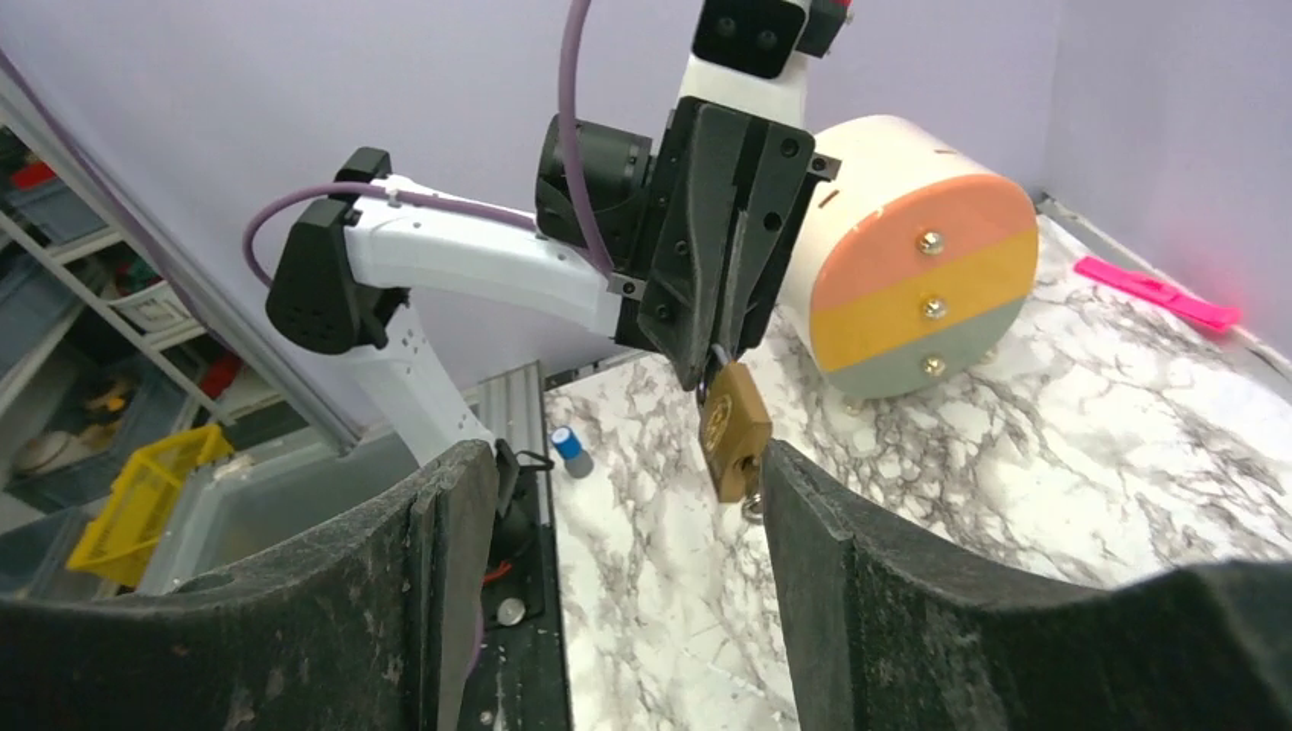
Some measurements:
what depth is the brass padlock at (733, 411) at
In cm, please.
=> 21 cm
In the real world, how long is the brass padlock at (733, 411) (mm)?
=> 46 mm
